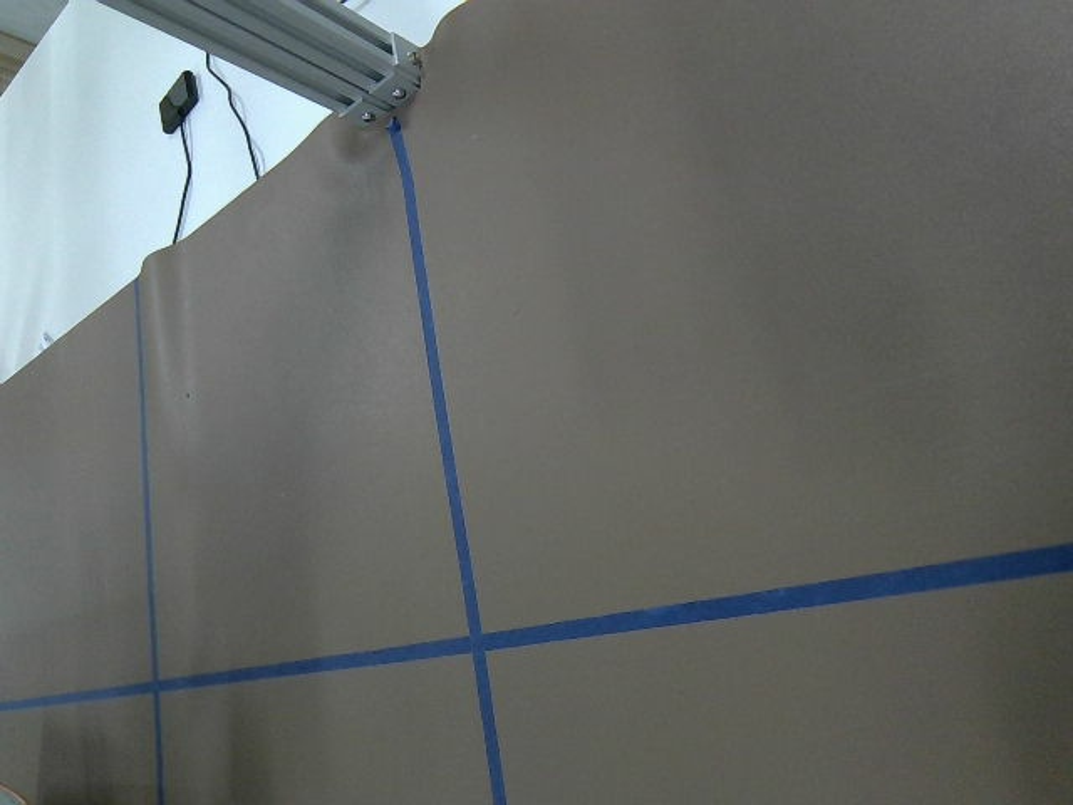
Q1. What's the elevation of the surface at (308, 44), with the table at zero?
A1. 8.4 cm

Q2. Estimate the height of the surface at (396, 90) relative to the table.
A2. 1.6 cm

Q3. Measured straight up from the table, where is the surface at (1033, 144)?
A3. 0.0 cm

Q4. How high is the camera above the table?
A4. 35.4 cm

